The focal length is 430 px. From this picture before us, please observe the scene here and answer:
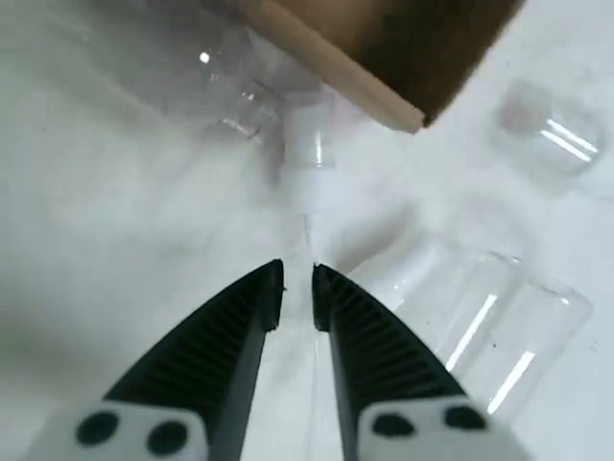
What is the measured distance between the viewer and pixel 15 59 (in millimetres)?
161

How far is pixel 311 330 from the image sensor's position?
184mm

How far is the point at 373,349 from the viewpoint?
0.330 ft

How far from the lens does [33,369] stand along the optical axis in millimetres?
187

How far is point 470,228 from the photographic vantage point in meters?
0.177

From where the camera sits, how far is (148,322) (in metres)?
0.182

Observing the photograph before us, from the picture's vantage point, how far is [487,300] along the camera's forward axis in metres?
0.183

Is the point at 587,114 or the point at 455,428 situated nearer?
the point at 455,428

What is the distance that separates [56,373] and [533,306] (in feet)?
0.679

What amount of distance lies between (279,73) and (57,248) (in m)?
0.113

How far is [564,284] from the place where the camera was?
182 millimetres

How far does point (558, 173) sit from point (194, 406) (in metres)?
0.160

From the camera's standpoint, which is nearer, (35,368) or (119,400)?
(119,400)

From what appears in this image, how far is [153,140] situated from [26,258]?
0.073 meters

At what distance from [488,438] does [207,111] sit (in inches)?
5.47

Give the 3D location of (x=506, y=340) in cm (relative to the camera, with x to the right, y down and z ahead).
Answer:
(8.2, 4.7, 18.8)

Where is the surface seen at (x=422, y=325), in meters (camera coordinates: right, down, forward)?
(0.045, 0.040, 0.185)

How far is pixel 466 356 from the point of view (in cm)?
18.9

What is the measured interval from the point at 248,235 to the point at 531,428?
15.6 cm

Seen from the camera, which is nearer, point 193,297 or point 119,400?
point 119,400

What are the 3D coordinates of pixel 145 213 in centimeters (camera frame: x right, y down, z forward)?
(-6.8, -0.7, 17.1)
